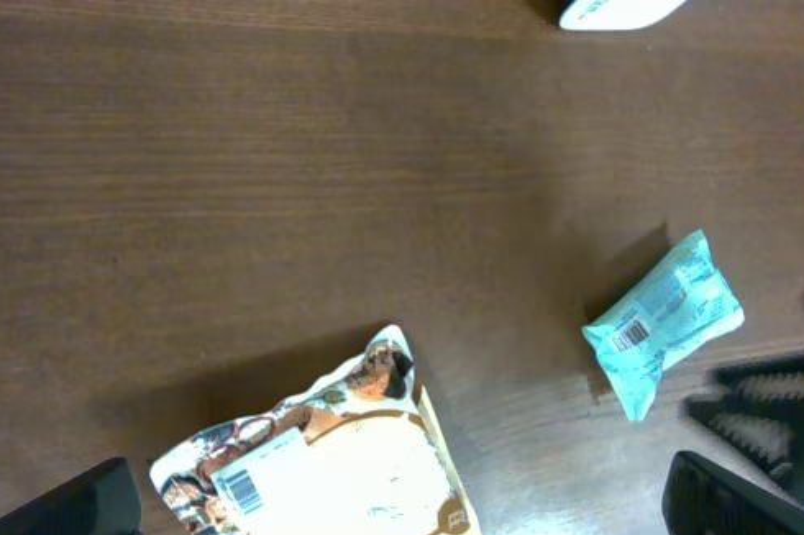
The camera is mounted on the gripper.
### From the gripper's fingertips, which is farther away: the small white barcode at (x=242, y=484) or the barcode label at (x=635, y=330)?
The barcode label

### Considering only the image's vertical axis, to reach the crinkled snack packet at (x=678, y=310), which way does the small white barcode need to move?
Up

### For avoiding the crinkled snack packet, which lateral direction is correct for the gripper?
Left

